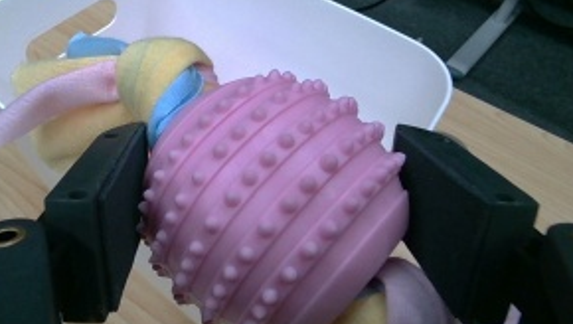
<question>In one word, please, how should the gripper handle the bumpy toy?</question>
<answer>Gently</answer>
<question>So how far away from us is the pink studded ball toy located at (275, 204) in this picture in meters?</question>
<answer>Approximately 0.075m.</answer>
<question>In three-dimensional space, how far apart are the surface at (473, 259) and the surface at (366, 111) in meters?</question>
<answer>Around 0.235m.</answer>
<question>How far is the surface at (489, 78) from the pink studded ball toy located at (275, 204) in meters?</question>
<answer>Close to 1.519m.</answer>
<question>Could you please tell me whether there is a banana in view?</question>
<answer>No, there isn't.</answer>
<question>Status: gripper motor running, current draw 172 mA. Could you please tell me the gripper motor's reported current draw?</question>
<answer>The gripper motor's reported current draw is 172 mA.</answer>
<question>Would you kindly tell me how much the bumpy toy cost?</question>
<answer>I'm sorry, but the photo can't tell me its price.</answer>
